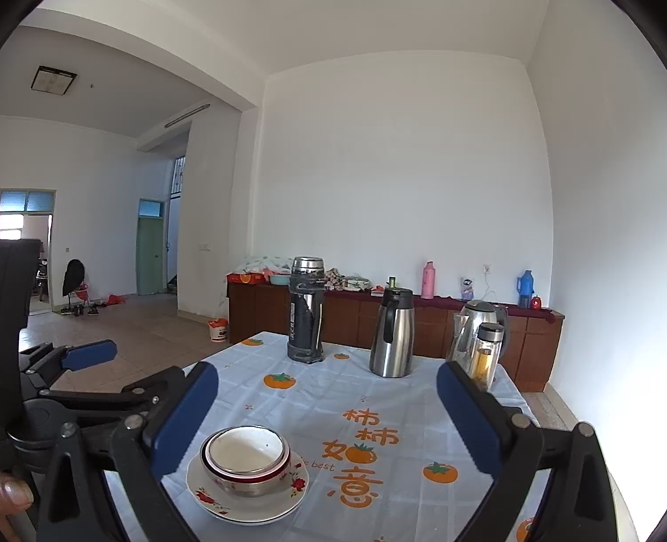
Along the viewing direction, how far away is the spot at pixel (528, 148), in centimeters? Leave out the unit. 217
What's the depth of the spot at pixel (460, 202) in this frame, in centimeters? Leave out the unit. 251
Order the spot at pixel (225, 110) and the spot at pixel (513, 227) by distance to the camera: which is closest? spot at pixel (513, 227)
Which is the far one, the spot at pixel (260, 445) or the spot at pixel (211, 201)? spot at pixel (211, 201)
How far from the camera would you say the spot at pixel (263, 133) is, in centimeters? Leave out the unit. 330
Not the pixel distance, the real one: how far is the spot at pixel (211, 201) from the spot at pixel (225, 110), in centimeters? Leave out the unit. 155
